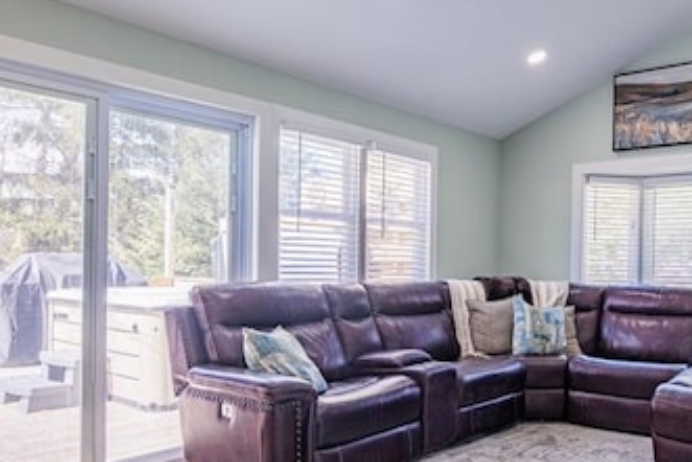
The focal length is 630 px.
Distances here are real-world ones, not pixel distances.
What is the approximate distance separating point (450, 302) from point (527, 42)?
2119mm

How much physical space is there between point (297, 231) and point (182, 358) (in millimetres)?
1374

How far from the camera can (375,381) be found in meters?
3.62

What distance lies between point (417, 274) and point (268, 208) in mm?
1766

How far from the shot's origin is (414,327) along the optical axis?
4.67 m

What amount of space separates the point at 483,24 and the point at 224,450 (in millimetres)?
3245

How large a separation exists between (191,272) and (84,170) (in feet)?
2.79

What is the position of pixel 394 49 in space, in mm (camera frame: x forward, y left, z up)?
(4525, -361, 1271)

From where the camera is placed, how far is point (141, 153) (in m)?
3.91

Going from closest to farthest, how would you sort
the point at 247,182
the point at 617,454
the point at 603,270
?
1. the point at 617,454
2. the point at 247,182
3. the point at 603,270

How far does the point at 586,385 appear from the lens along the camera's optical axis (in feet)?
14.4

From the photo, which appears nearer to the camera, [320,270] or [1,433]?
[1,433]

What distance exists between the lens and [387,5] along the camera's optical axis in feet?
13.3

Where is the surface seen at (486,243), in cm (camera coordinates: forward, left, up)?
(624, -143, -13)

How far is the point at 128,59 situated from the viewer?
3.79 metres

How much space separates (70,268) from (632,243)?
14.6ft

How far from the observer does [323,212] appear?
4814mm

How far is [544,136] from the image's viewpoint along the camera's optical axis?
6.00 metres

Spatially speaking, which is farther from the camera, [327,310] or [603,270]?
[603,270]

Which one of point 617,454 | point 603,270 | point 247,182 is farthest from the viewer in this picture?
point 603,270

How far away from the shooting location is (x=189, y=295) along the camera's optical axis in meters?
3.81

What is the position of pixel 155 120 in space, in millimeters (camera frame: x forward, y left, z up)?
(3996, 1088, 642)

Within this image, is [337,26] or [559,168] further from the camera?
[559,168]
